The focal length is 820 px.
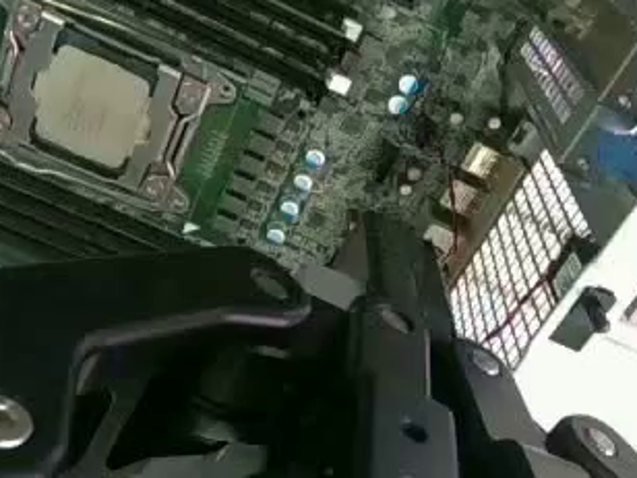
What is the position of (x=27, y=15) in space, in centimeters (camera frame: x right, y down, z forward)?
(-11.4, -8.7, 33.0)

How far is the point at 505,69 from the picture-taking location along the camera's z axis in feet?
1.087

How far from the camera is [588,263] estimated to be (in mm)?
205

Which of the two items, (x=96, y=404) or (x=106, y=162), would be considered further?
(x=106, y=162)

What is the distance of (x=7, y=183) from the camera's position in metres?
0.365

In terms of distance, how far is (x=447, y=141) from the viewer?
0.346 meters

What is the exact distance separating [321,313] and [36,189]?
277mm

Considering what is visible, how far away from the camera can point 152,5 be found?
1.074 ft

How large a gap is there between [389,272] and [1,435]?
8.3cm

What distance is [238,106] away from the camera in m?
0.346

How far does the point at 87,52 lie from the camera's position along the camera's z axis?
1.092ft

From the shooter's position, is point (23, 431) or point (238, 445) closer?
point (23, 431)

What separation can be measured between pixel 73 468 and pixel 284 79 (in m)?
0.264

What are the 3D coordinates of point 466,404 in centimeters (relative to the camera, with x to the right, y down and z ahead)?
(2.1, 2.3, 11.3)

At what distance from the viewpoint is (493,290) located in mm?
289

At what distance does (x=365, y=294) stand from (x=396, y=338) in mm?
12

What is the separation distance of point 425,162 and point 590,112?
125 millimetres

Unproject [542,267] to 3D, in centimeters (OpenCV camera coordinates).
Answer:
(6.8, 0.9, 24.7)

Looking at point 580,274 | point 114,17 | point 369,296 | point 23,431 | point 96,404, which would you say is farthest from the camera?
point 114,17

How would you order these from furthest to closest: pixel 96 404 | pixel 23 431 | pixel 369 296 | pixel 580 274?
pixel 580 274 → pixel 369 296 → pixel 96 404 → pixel 23 431

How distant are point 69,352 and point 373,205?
28.6 centimetres

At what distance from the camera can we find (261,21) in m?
0.329
